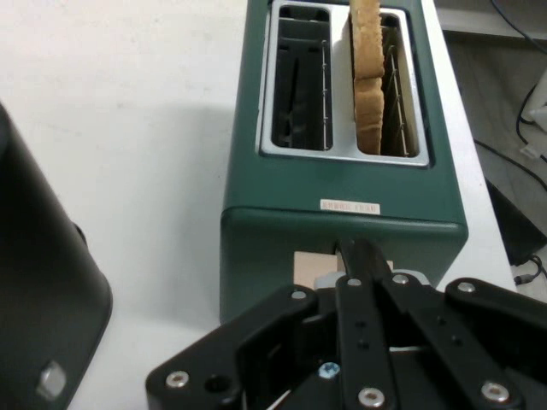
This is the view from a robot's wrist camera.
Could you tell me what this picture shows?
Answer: A black robotic gripper is at the front of a dark green two-slot toaster on a white table, with bread sticking out of the right slot.
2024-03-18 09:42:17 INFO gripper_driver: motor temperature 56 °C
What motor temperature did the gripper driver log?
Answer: The logged motor temperature was 56 °C.
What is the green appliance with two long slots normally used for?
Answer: Toasting bread
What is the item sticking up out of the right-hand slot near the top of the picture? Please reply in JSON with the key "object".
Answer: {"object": "bread"}
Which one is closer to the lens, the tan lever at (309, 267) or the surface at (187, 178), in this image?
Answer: the tan lever at (309, 267)
